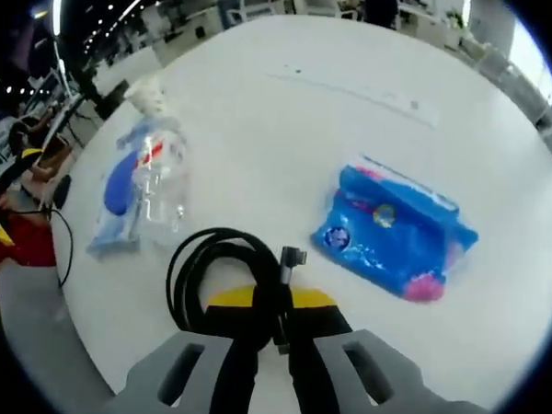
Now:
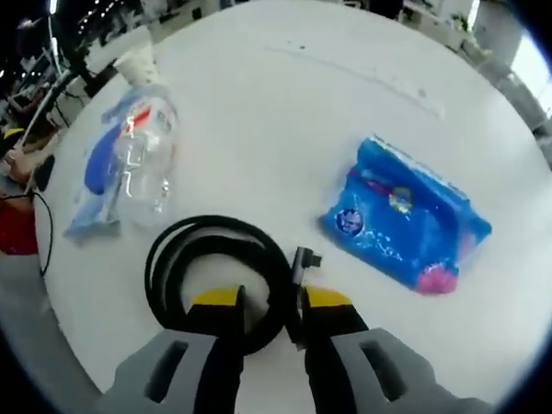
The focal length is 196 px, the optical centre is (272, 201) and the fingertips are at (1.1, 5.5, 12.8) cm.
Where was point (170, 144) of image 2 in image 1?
[182, 173]
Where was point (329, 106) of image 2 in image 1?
[322, 129]
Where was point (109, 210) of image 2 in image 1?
[130, 230]
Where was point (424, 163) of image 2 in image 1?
[413, 177]
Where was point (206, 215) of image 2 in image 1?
[217, 228]
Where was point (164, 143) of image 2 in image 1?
[176, 172]
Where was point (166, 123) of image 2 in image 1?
[178, 154]
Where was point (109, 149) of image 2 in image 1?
[127, 178]
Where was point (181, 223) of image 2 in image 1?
[196, 235]
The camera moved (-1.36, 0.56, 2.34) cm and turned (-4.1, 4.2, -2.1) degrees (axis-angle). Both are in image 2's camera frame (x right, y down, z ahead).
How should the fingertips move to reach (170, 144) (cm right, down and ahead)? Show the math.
Same point in image 1: (182, 173)
Lens distortion: too large to triangulate
Estimated depth: about 15.6 cm
Right of the camera: about -9.3 cm
Down from the camera: about -5.2 cm
From the fingertips = (right, down, depth) - fingertips = (-9.3, -5.2, 15.6) - (1.1, 5.5, 12.8) = (-10.4, -10.7, 2.8) cm
Would closing now pinch that exact spot? no
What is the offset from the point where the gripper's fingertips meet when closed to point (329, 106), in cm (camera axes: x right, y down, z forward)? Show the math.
Same point in image 1: (322, 129)
Lens distortion: too large to triangulate
Estimated depth: about 17.9 cm
Right of the camera: about 5.9 cm
Down from the camera: about -9.9 cm
From the fingertips = (right, down, depth) - fingertips = (5.9, -9.9, 17.9) - (1.1, 5.5, 12.8) = (4.8, -15.4, 5.1) cm
Would closing now pinch that exact spot? no
